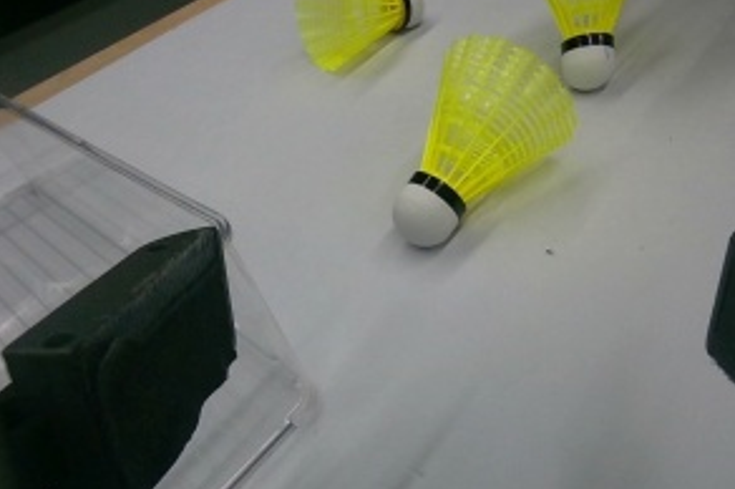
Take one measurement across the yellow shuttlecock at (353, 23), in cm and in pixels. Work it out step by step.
True size ≈ 7.8 cm
Opposite edges: (298, 23), (416, 23)
Apparent size = 416 − 298 = 118 px
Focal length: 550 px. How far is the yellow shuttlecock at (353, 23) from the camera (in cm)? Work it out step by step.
Distance = focal length × true size / apparent size = 550 × 7.8 / 118 = 36.4 cm
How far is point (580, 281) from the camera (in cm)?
20.4
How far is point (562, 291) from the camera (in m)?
0.202
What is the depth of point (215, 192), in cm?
28.2
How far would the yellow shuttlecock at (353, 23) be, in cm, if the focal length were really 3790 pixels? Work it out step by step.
Distance = focal length × true size / apparent size = 3790 × 7.8 / 118 = 250.5 cm
